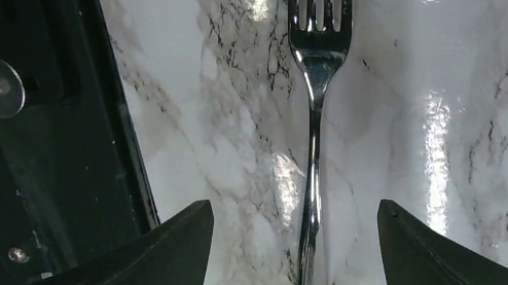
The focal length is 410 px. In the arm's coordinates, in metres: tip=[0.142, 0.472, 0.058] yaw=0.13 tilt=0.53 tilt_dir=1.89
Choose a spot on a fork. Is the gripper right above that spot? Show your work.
Fork: pixel (320, 45)
Spot straight below the gripper: (307, 165)
Gap right in the picture ~ 0.006 m
Gap up in the picture ~ 0.055 m
Picture right, in the arm's axes = (cos(yaw), sin(yaw)) = (cos(0.13), sin(0.13)) = (0.992, 0.130)
Picture up, in the arm's axes = (-sin(yaw), cos(yaw)) = (-0.130, 0.992)
Move = gap right * picture right + gap up * picture up = 0.006 * (0.992, 0.130) + 0.055 * (-0.130, 0.992) = (-0.001, 0.055) m
New position = tip + move = (0.142, 0.472) + (-0.001, 0.055) = (0.141, 0.527) m
Distance to move = sqrt((-0.001)**2 + 0.055**2) = 0.055 m
Lined up (within 0.02 m)? 0.055 >= 0.02, so no
